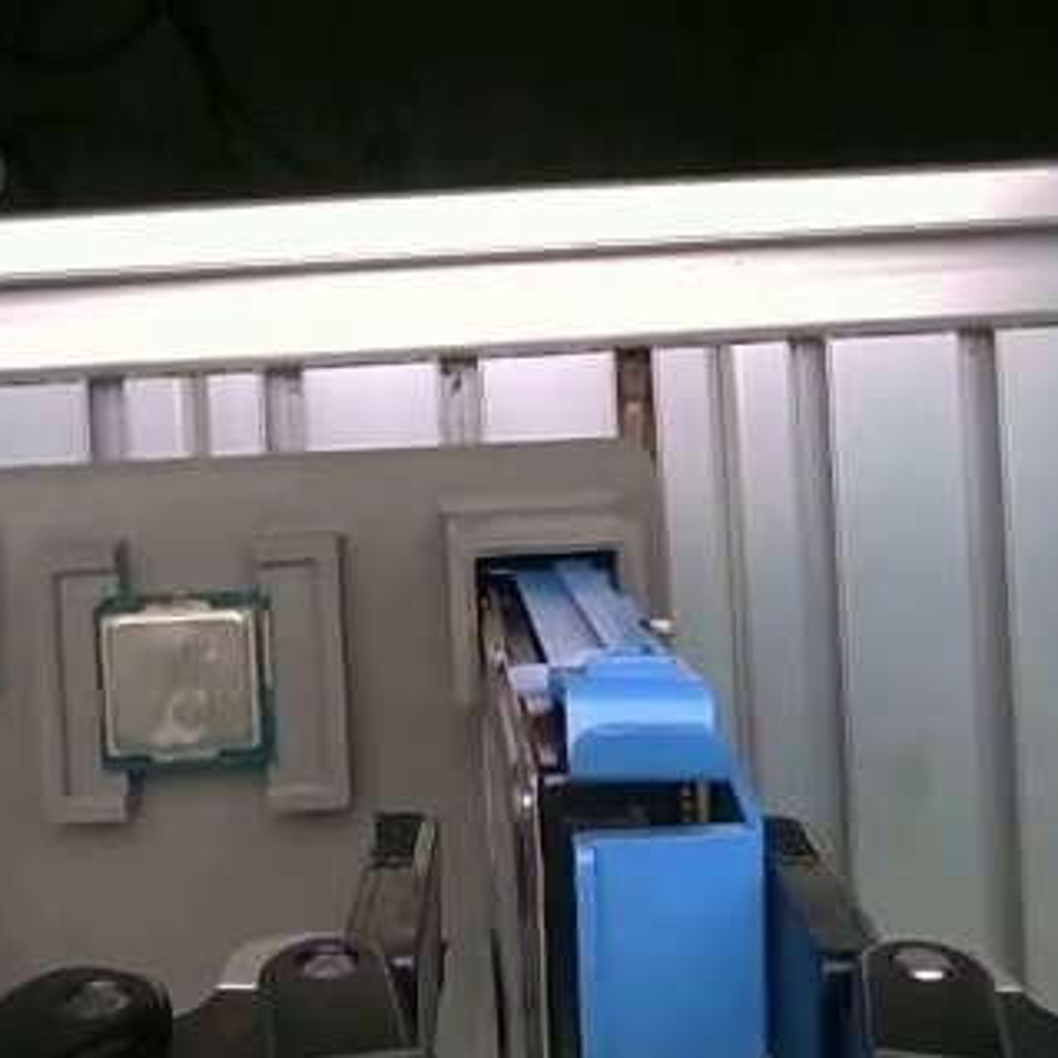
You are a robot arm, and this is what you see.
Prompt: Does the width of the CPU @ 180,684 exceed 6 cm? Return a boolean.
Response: False

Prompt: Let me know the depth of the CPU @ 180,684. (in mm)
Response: Roughly 275 mm from the viewpoint.

